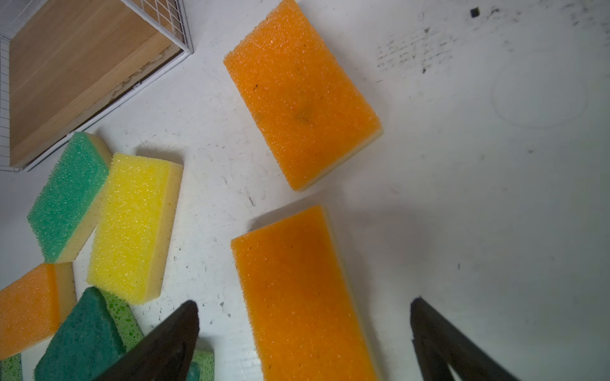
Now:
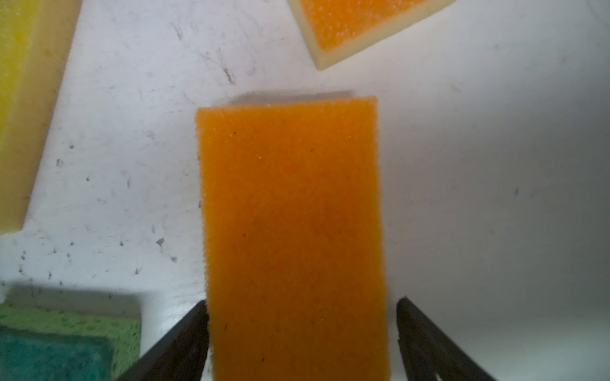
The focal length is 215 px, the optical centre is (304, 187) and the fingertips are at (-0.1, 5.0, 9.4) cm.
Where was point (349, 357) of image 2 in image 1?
out of view
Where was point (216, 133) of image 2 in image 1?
[242, 251]
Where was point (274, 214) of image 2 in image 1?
[280, 290]
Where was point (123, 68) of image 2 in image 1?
[201, 203]
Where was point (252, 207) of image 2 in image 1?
[268, 288]
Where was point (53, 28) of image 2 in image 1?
[172, 191]
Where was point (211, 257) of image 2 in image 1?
[253, 323]
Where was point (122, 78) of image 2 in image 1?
[200, 209]
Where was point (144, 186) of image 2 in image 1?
[212, 270]
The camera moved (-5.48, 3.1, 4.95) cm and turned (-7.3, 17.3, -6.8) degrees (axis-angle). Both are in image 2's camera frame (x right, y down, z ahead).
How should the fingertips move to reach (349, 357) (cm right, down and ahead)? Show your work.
Same point in image 1: out of view, so can't triangulate
Estimated depth ≈ 8.0 cm
Right of the camera ≈ 1.7 cm
Down from the camera ≈ 6.0 cm
Offset = (right, down, depth) - fingertips = (1.7, 6.0, 8.0) - (-0.1, 5.0, 9.4) = (1.8, 1.0, -1.4) cm
Would closing now pinch that exact spot? yes
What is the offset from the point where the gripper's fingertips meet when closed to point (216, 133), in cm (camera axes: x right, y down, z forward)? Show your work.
Same point in image 1: (242, 251)
Lens distortion: small, but non-square pixels can throw off triangulation
Estimated depth ≈ 8.0 cm
Right of the camera = (x - centre x) * depth / focal length = (216 - 304) * 8.0 / 215 = -3.3 cm
Down from the camera = (y - centre y) * depth / focal length = (133 - 187) * 8.0 / 215 = -2.0 cm
Offset = (right, down, depth) - fingertips = (-3.3, -2.0, 8.0) - (-0.1, 5.0, 9.4) = (-3.2, -7.0, -1.4) cm
Would closing now pinch that exact spot? no
